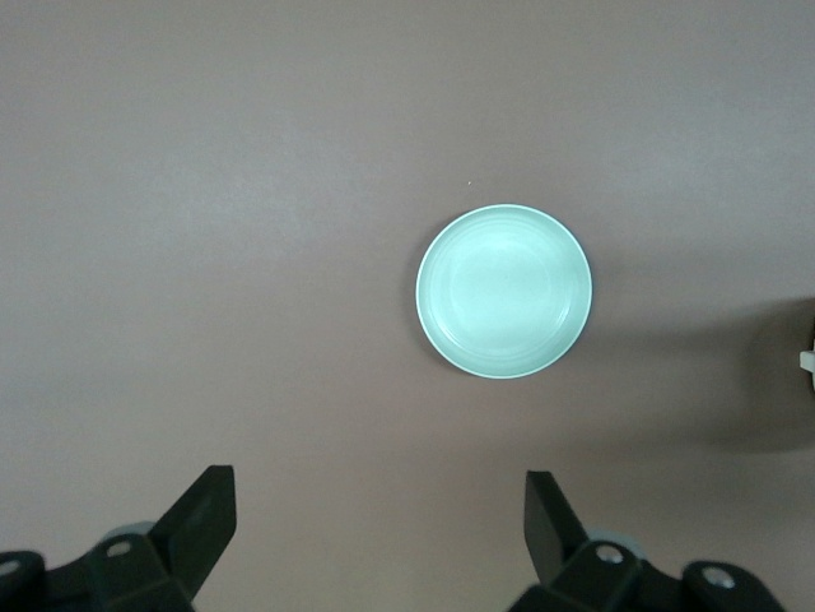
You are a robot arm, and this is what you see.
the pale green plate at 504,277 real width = 184 mm
